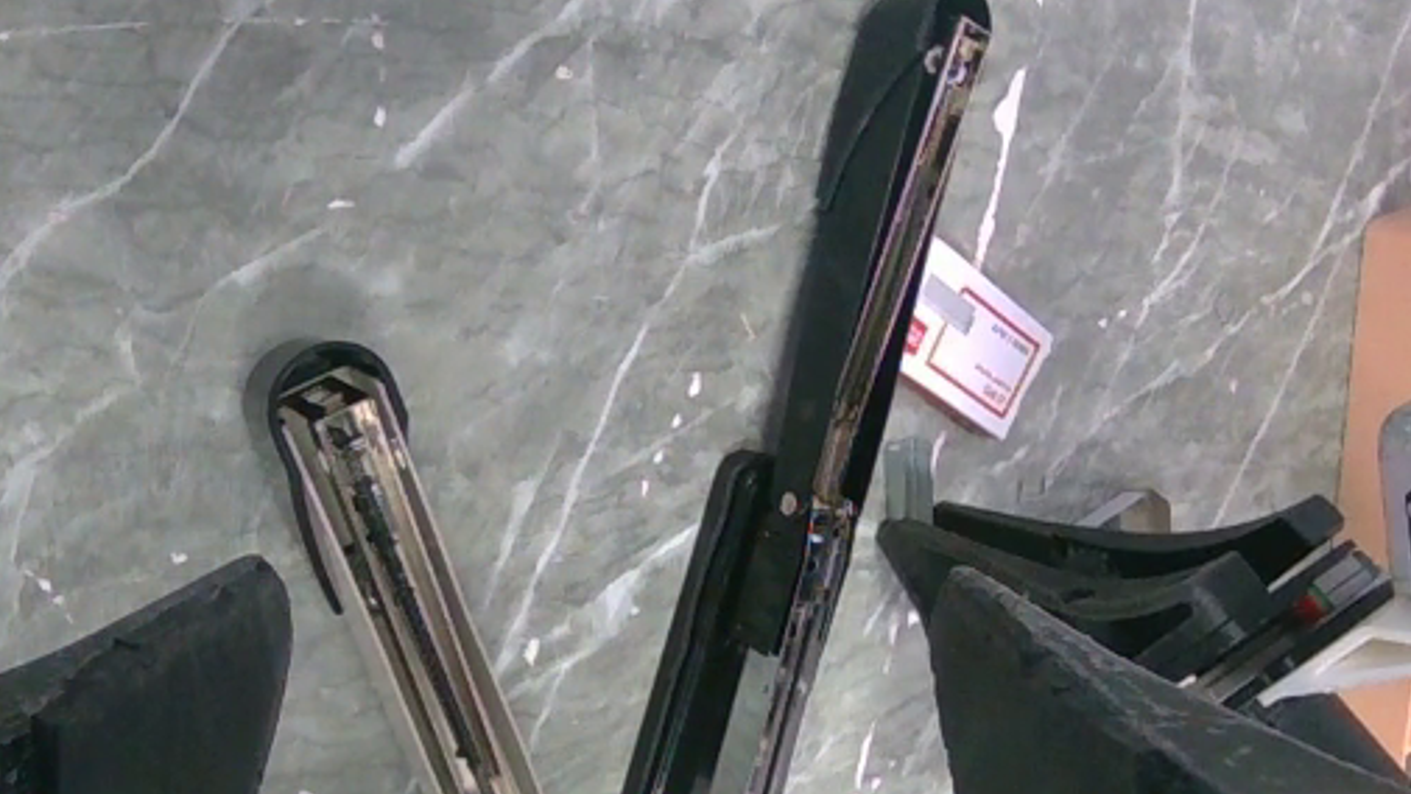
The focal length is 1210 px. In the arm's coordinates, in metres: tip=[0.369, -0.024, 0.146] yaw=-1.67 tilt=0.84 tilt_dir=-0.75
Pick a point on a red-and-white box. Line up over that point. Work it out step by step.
Red-and-white box: at (973, 345)
Going straight down, the gripper lands at: (302, 400)
Error right in the picture ~ 0.210 m
Error up in the picture ~ -0.009 m, ignoring height (the point only appears above the landing spot because of the viewpoint)
Picture right, in the arm's axes = (cos(yaw), sin(yaw)) = (cos(-1.67), sin(-1.67)) = (-0.099, -0.995)
Picture up, in the arm's axes = (-sin(yaw), cos(yaw)) = (0.995, -0.099)
Move = error right * picture right + error up * picture up = 0.210 * (-0.099, -0.995) + (-0.009) * (0.995, -0.099) = (-0.030, -0.208) m
Target = tip + move = (0.369, -0.024) + (-0.030, -0.208) = (0.339, -0.232) m
Distance to move = sqrt((-0.030)**2 + (-0.208)**2) = 0.210 m
Lined up before the move (within 0.02 m)? 0.210 >= 0.02, so no
